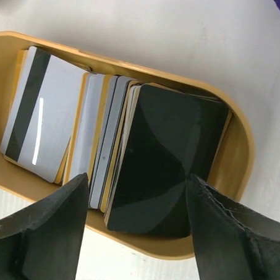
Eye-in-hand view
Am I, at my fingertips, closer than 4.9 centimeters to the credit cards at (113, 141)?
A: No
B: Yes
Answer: B
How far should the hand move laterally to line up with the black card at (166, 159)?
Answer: Right 1.7 centimeters
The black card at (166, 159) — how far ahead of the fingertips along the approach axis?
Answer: 0.9 centimeters
